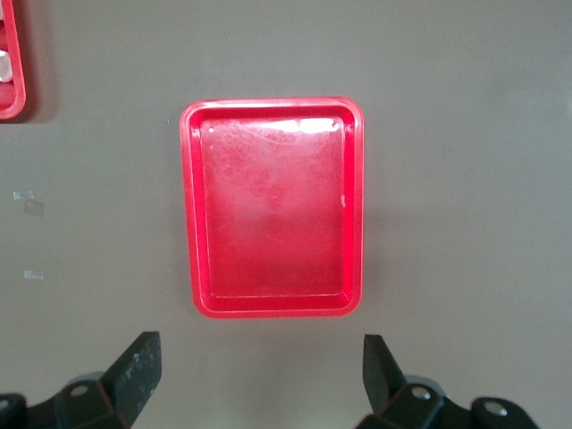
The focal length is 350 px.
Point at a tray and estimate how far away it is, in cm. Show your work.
Pixel: (273, 210)
Opposite edges: (271, 99), (275, 316)
Size in the image = √((275 - 271)² + (316 - 99)²) = 217 px
Actual size ≈ 32.9 cm
Depth = focal length · actual size / size in the image = 350 · 32.9 / 217 = 53.1 cm
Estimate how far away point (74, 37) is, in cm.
50.2
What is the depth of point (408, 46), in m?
0.502
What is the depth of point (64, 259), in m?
0.562
